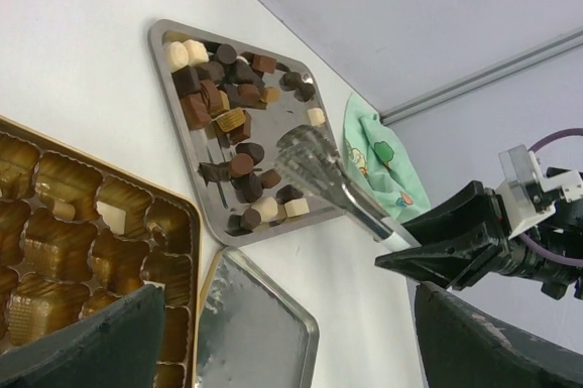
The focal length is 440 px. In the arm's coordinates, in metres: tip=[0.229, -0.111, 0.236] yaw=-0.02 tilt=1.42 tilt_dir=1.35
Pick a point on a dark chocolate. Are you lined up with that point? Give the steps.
Dark chocolate: at (187, 82)
Going straight down, the gripper lands at: (5, 359)
Error right in the picture ≈ 0.095 m
Error up in the picture ≈ 0.294 m
Picture right, in the arm's axes = (cos(yaw), sin(yaw)) = (cos(-0.02), sin(-0.02)) = (1.000, -0.020)
Picture up, in the arm's axes = (-sin(yaw), cos(yaw)) = (0.020, 1.000)
Move = error right × picture right + error up × picture up = 0.095 × (1.000, -0.020) + 0.294 × (0.020, 1.000) = (0.101, 0.292) m
Target = tip + move = (0.229, -0.111) + (0.101, 0.292) = (0.330, 0.181) m
Distance to move = √(0.101² + 0.292²) = 0.309 m
Lined up (within 0.02 m)? 0.309 ≥ 0.02, so no
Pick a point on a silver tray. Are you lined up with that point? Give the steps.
Silver tray: at (258, 335)
Going straight down, the gripper lands at: (5, 359)
Error right in the picture ≈ 0.240 m
Error up in the picture ≈ 0.056 m
Picture right, in the arm's axes = (cos(yaw), sin(yaw)) = (cos(-0.02), sin(-0.02)) = (1.000, -0.020)
Picture up, in the arm's axes = (-sin(yaw), cos(yaw)) = (0.020, 1.000)
Move = error right × picture right + error up × picture up = 0.240 × (1.000, -0.020) + 0.056 × (0.020, 1.000) = (0.241, 0.051) m
Target = tip + move = (0.229, -0.111) + (0.241, 0.051) = (0.470, -0.060) m
Distance to move = √(0.241² + 0.051²) = 0.246 m
Lined up (within 0.02 m)? 0.246 ≥ 0.02, so no
